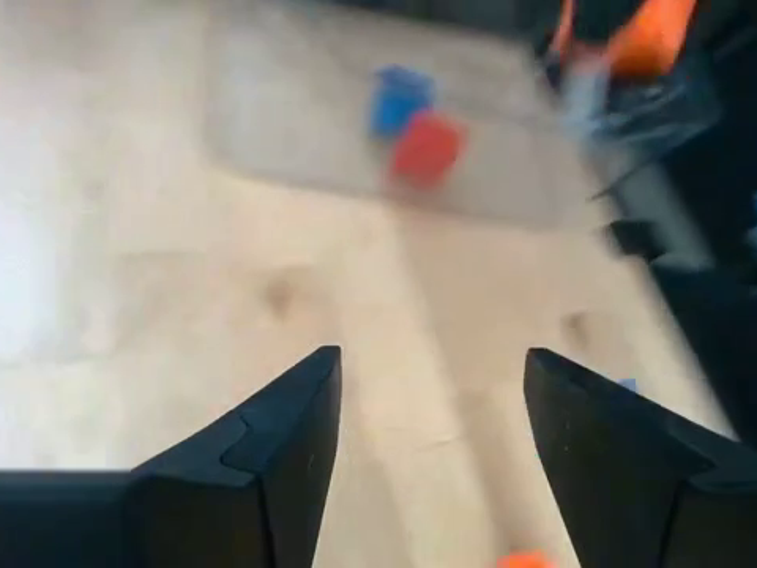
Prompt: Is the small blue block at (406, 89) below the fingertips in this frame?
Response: No.

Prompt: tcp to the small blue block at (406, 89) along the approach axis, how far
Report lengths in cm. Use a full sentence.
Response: Only counting the approach direction, the small blue block at (406, 89) is forward of the fingertip plane by 23.5 centimetres.

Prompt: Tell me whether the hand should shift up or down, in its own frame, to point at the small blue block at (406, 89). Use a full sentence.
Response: In the gripper's own frame, the vertical direction toward the small blue block at (406, 89) is up.

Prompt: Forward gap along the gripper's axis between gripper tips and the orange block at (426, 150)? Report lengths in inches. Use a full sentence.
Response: The along-axis distance from the fingertips to the orange block at (426, 150) works out to 8.1 inches.

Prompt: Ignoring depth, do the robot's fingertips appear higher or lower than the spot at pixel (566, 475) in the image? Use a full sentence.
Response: The robot's fingertips are higher in the image.

